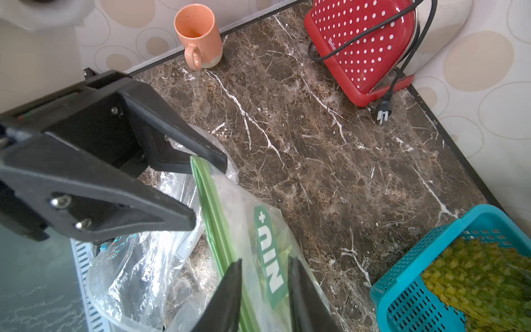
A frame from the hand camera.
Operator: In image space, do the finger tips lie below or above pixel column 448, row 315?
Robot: above
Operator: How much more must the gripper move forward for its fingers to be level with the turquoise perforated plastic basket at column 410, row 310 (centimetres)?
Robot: ~14.0 centimetres
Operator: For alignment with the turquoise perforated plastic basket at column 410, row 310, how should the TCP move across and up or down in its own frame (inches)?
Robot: right: 10.9 inches, down: 11.9 inches
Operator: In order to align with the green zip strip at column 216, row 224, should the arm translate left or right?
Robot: left
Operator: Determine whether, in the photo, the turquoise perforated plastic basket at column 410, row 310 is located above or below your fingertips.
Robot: below
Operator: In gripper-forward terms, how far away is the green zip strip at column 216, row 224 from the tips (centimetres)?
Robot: ~2.3 centimetres
